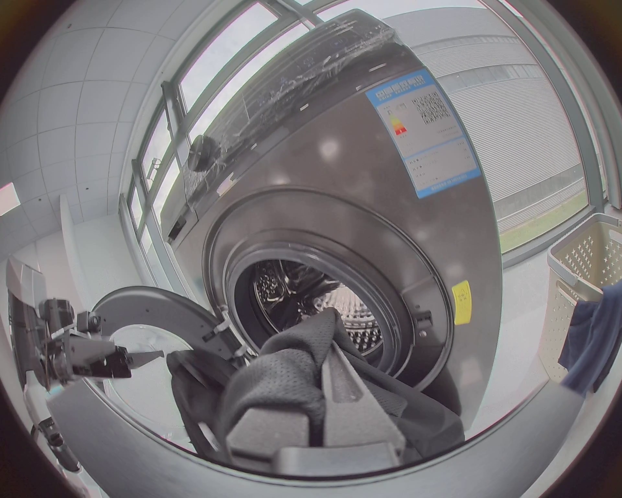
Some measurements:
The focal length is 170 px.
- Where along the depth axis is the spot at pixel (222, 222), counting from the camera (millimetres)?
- About 256 mm.
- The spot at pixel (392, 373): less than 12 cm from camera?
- No.
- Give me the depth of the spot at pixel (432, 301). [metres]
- About 0.158 m.
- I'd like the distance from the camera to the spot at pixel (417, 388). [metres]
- About 0.196 m.
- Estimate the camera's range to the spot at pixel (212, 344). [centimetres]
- About 31.2 cm.
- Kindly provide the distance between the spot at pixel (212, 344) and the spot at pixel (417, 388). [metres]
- About 0.413 m.
